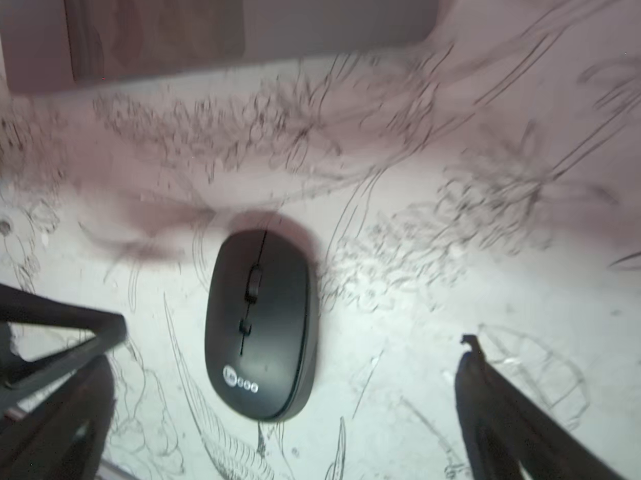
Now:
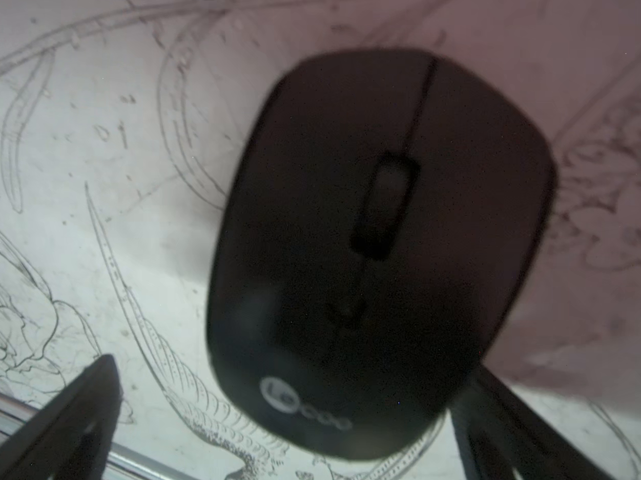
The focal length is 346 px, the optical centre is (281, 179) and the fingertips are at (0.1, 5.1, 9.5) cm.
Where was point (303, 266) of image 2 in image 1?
[231, 311]
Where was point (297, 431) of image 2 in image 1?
[237, 399]
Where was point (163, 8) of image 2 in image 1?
[193, 216]
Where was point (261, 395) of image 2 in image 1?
[223, 379]
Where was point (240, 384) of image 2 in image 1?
[215, 378]
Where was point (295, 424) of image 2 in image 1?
[236, 392]
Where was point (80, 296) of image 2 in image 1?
[157, 362]
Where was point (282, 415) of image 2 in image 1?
[231, 388]
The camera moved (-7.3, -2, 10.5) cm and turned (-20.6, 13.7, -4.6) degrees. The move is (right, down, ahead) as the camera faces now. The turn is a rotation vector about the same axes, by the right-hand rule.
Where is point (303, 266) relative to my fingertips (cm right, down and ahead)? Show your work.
Match in image 1: (231, 311)
Lens distortion: small
With the camera's turn undone = (231, 311) rotated by (20.6, -13.7, 4.6) degrees = (142, 177)
Disparity in x = 142 − 303 = -161 px
Pixels from centre = 142 − 281 = -139 px
Depth = (focal length × move right − pixels from centre × move ahead) / disparity = (346 × (-7.3) − (-139) × 10.5) / (-161) = (-2525.8 − (-1459.5)) / (-161) = -1066.3 / (-161) = 6.6 cm
Right of the camera = (x − centre x) × depth / focal length = (303 − 281) × 6.6 / 346 = 0.4 cm
Down from the camera = (y − centre y) × depth / focal length = (266 − 179) × 6.6 / 346 = 1.7 cm
Offset = (right, down, depth) − fingertips = (0.4, 1.7, 6.6) − (0.1, 5.1, 9.5) = (0.3, -3.4, -2.9) cm
Would the fingertips close on that exact spot? no
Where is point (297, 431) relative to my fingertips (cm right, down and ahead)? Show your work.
Match in image 1: (237, 399)
Lens distortion: small
With the camera's turn undone = (237, 399) rotated by (20.6, -13.7, 4.6) degrees = (149, 252)
Disparity in y = 252 − 431 = -179 px
Pixels from centre = 252 − 179 = 73 px
Depth = (focal length × move down − pixels from centre × move ahead) / disparity = (346 × (-2) − 73 × 10.5) / (-179) = (-692 − 766.5) / (-179) = -1458.5 / (-179) = 8.1 cm
Right of the camera ≈ 0.4 cm
Down from the camera ≈ 5.6 cm
Offset = (right, down, depth) − fingertips = (0.4, 5.6, 8.1) − (0.1, 5.1, 9.5) = (0.3, 0.5, -1.4) cm
Would the fingertips close on that exact spot? yes
